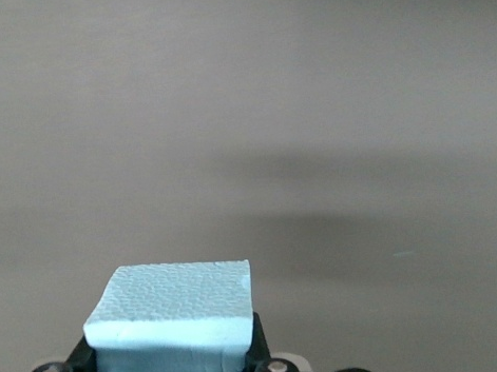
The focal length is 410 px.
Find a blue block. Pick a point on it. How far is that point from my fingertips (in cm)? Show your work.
Where the fingertips would meet: at (178, 351), depth ~ 16.4 cm
Blue block: at (169, 329), depth ~ 12.7 cm
Forward = object depth - fingertip depth = 12.7 - 16.4 = -3.7 cm
Right of the fingertips ~ 0.0 cm
Down from the fingertips ~ -2.1 cm
Straight-line distance = sqrt(forward**2 + right**2 + down**2) = sqrt((-3.7)**2 + 0.0**2 + (-2.1)**2) = 4.3 cm
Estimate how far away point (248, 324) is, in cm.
12.7
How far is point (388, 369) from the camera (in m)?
0.486
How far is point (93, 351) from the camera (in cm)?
13.1
